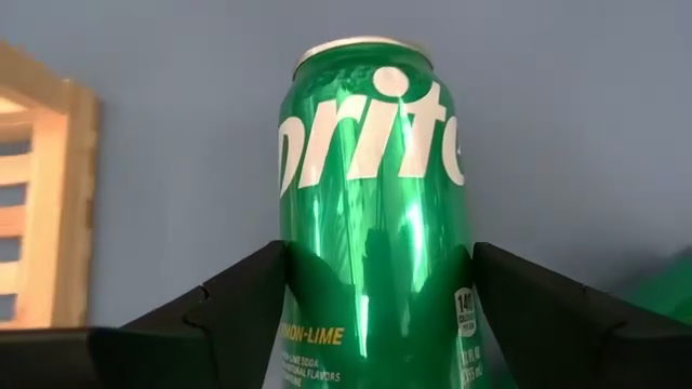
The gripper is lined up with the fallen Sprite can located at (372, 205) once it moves 0.4 centimetres left and 2.2 centimetres up.
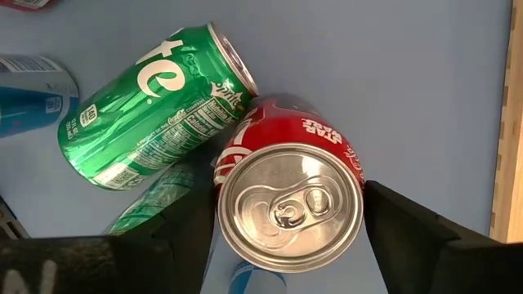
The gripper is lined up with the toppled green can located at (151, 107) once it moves 6.5 centimetres left and 2.9 centimetres up.
